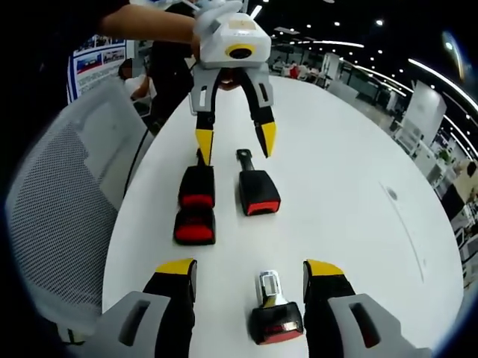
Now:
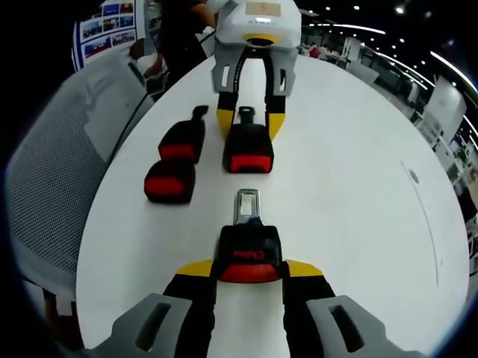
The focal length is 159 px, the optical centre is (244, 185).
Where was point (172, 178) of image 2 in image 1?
[201, 226]
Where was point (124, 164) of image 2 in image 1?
[137, 206]
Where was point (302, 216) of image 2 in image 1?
[306, 245]
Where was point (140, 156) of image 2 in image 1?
[154, 199]
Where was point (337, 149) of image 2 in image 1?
[328, 182]
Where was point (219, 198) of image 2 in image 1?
[239, 238]
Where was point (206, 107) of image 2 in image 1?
hidden
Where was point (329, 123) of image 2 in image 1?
[319, 156]
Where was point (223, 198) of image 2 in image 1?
[243, 238]
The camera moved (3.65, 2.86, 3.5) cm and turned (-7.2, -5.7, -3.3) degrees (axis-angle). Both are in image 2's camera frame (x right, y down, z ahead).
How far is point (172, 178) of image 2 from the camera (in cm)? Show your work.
Match in image 1: (201, 226)
Lens distortion: too large to triangulate
Depth ≈ 14.1 cm
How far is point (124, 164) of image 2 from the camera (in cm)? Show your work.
Match in image 1: (137, 206)
Lens distortion: too large to triangulate
Depth ≈ 19.2 cm
